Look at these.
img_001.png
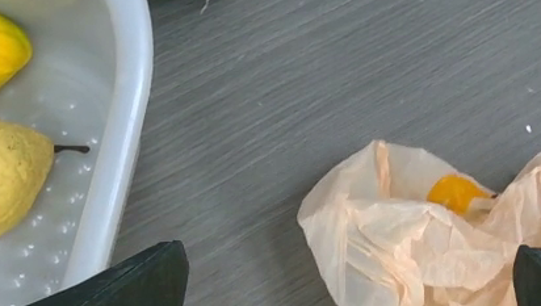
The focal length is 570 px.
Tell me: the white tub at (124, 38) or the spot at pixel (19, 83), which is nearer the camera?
Pretty sure it's the white tub at (124, 38).
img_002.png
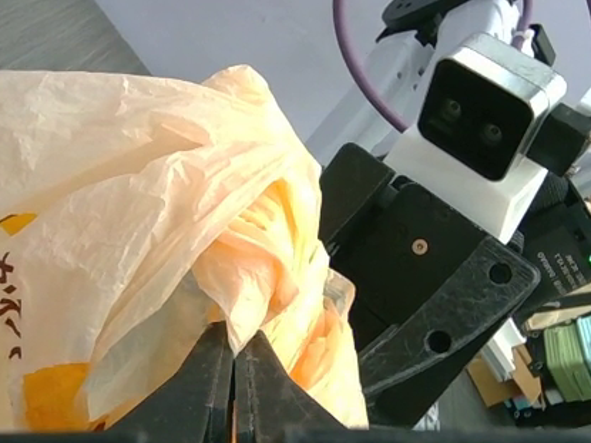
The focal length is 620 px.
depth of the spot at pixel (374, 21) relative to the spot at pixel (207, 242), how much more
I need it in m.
My estimate is 0.561 m.
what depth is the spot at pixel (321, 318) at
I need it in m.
I'd say 0.171 m.
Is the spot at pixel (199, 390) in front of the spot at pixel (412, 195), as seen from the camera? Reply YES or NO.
YES
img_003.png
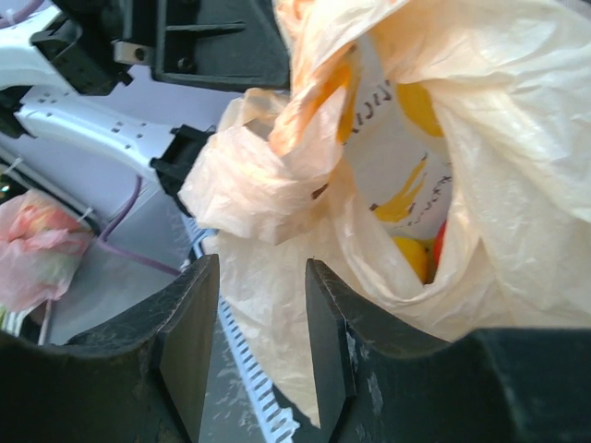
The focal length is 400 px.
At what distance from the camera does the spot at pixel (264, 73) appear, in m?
Looks like 0.155 m.
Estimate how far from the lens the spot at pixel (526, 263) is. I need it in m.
It's about 0.120 m away.
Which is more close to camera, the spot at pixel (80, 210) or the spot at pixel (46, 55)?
The spot at pixel (46, 55) is closer to the camera.
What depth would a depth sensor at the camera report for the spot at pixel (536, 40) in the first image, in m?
About 0.403 m.
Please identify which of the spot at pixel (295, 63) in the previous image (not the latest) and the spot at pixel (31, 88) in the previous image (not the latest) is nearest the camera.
The spot at pixel (31, 88) in the previous image (not the latest) is nearer the lens.
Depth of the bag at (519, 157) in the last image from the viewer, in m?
About 0.110 m from the camera.
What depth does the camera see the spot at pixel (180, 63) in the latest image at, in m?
About 0.187 m from the camera.
